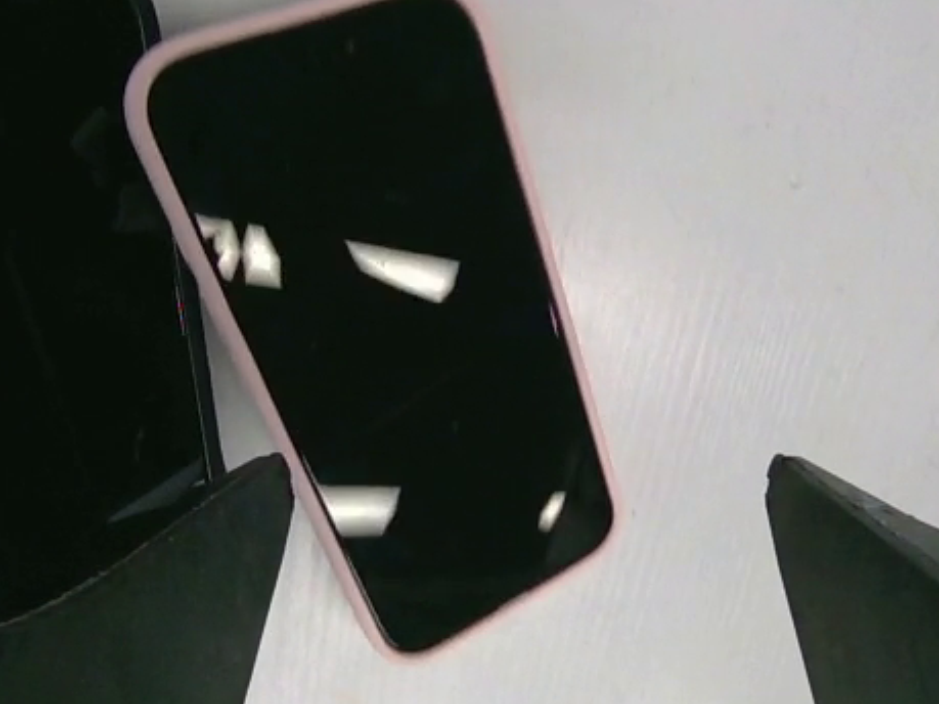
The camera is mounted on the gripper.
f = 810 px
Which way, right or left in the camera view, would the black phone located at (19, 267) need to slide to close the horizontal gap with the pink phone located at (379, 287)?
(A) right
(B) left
A
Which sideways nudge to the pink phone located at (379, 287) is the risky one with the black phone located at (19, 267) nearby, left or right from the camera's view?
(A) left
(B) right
A
